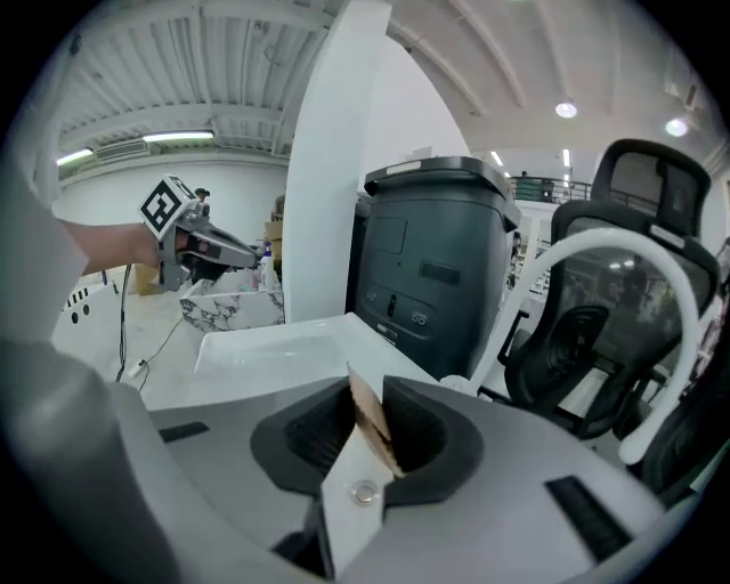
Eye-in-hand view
Input: Point [248, 186] — depth? Tell me briefly.
Output: About 2.76 metres.
Input: is point [353, 447] closer than 0.5 metres to the camera
(Y/N)
Output: Y
Input: Relative to the camera, is point [268, 173] farther off than point [347, 350]? (Y/N)
Output: Y
Input: How much more distant from the viewpoint is point [258, 188] than point [408, 149]? Tell me briefly.
Output: by 1.32 metres
Input: At what distance from the camera does point [324, 262] appear? Answer in a sentence.
Output: Point [324, 262] sits about 0.64 metres away.
